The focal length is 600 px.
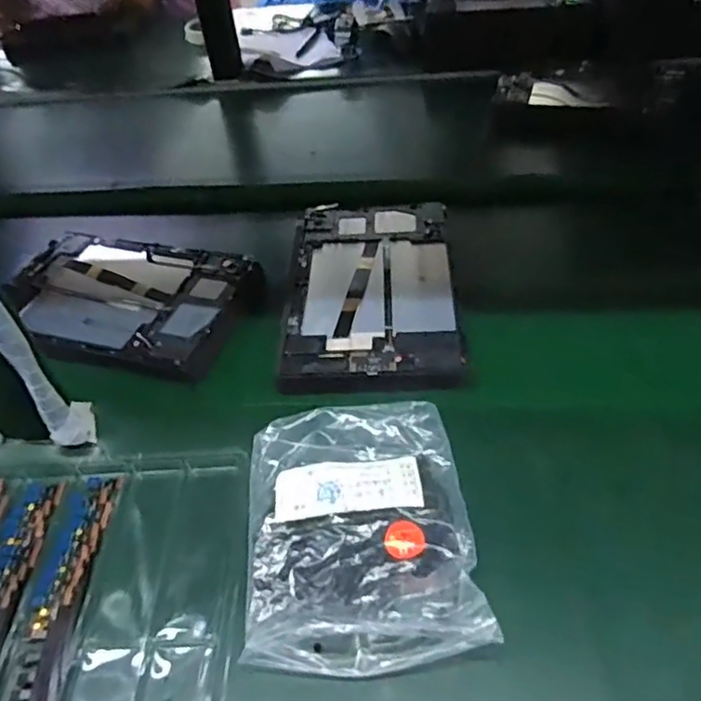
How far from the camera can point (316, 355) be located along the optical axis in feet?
1.616

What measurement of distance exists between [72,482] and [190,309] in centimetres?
18.2

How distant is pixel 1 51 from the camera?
1237mm

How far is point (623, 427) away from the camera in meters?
0.456

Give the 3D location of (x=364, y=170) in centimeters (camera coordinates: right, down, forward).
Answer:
(2.7, -33.1, 110.1)

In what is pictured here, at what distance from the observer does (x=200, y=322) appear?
0.534 metres

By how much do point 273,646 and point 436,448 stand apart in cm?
16.6

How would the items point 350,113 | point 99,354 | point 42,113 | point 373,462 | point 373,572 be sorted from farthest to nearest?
point 42,113 > point 350,113 > point 99,354 > point 373,462 > point 373,572

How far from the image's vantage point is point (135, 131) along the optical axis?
1.300 metres

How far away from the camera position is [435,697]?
12.98 inches

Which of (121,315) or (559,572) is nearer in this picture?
(559,572)

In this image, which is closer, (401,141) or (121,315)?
(121,315)

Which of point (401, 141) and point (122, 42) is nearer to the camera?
point (401, 141)

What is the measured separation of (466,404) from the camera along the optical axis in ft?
1.552

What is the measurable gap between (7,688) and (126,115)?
3.946 feet

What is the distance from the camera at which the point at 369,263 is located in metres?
0.574

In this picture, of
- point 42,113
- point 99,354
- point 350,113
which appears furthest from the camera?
point 42,113

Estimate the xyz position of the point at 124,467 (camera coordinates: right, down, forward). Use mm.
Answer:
(-169, 87, 445)

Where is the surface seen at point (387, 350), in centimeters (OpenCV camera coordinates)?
(3.0, 0.0, 48.7)

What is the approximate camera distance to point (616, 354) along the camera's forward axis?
1.662 feet

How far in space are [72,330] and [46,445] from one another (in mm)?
114

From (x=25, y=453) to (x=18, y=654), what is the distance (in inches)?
6.31

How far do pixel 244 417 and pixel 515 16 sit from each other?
2.667 ft
